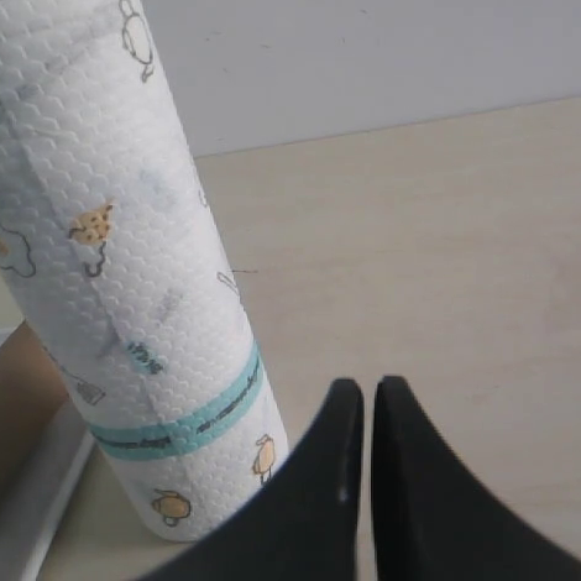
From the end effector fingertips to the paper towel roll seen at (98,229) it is 5 inches.
